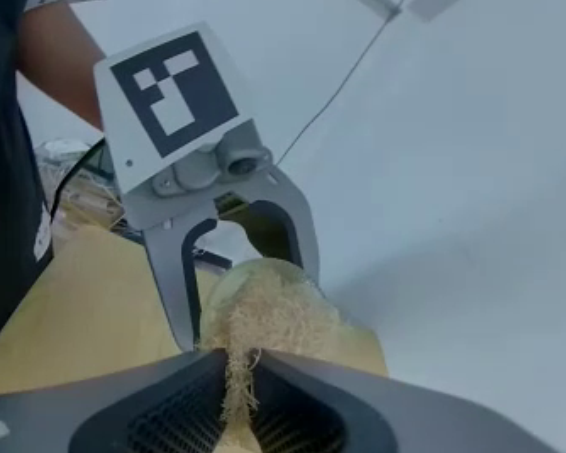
How far from the spot at pixel x=407, y=279 is the spot at pixel x=221, y=99? (in cm) Answer in a sentence.
The direct distance between the spot at pixel x=221, y=99 and the spot at pixel x=407, y=279 works out to 53.1 cm.

Estimate the distance that separates the spot at pixel x=388, y=21 and the spot at pixel x=200, y=145. (in cm) Answer in a sentence.
Between the spot at pixel x=388, y=21 and the spot at pixel x=200, y=145, the distance is 109.3 cm.

Which is closest to the camera between the spot at pixel x=200, y=145 and the spot at pixel x=288, y=153? Answer in a sentence.
Of the spot at pixel x=200, y=145 and the spot at pixel x=288, y=153, the shallower in depth is the spot at pixel x=200, y=145.

200 cm — is the spot at pixel x=388, y=21 closer than that to the camera?
Yes.

In this picture, how far from the camera is the spot at pixel x=407, y=279? (in cm) Answer in a sentence.
The spot at pixel x=407, y=279 has a depth from the camera of 52.7 cm.

If I'm looking through this camera, how far away is the spot at pixel x=136, y=209? (in cm) Answer in a sentence.
The range from the camera to the spot at pixel x=136, y=209 is 13.4 cm.

How far into the scene is the spot at pixel x=280, y=39, counting from the camera? (in cm) Tell me briefly.
The spot at pixel x=280, y=39 sits 85.7 cm from the camera.

